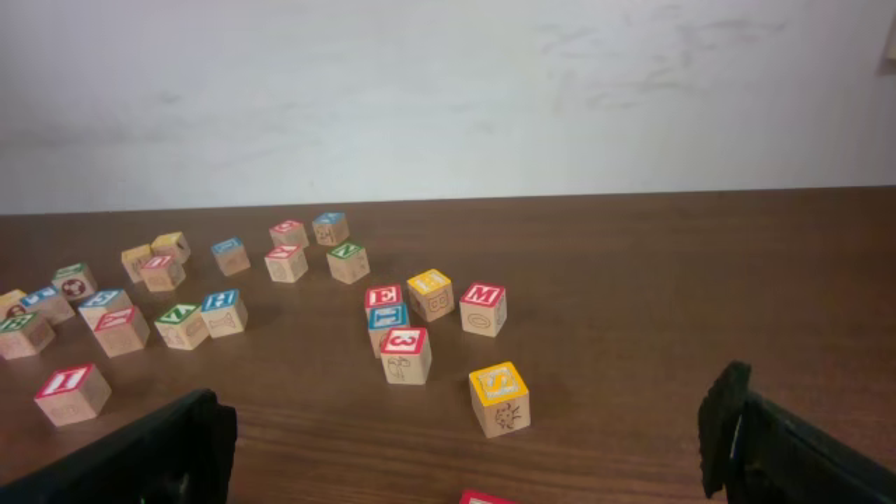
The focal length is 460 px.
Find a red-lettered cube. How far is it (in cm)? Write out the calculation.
Location: (122, 328)
Opposite edges: (116, 313), (127, 351)
Span in the image = √((127 − 116)² + (351 − 313)²) = 40 px
Physical span ≈ 3.7 cm
Depth = focal length × physical span ÷ span in the image = 460 × 3.7 ÷ 40 = 42.5 cm
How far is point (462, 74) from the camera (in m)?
0.556
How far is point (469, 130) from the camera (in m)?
0.589
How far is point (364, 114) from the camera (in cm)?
60.3
